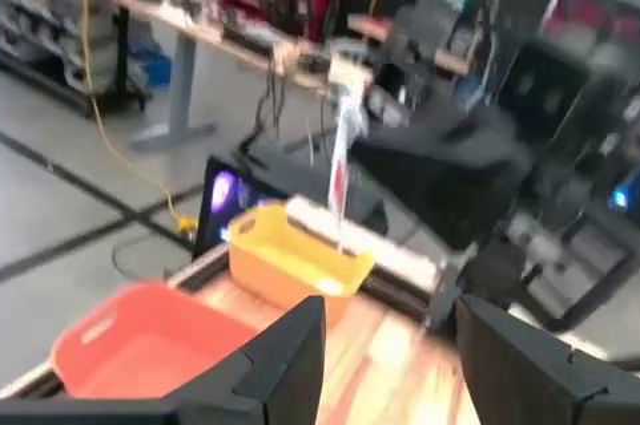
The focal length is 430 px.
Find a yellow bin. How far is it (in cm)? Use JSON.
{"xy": [290, 276], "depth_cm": 58.4}
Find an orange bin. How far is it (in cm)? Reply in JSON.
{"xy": [155, 338], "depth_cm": 51.3}
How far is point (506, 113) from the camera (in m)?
0.228
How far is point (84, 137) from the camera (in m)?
2.458
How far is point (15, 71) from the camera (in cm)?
276.7
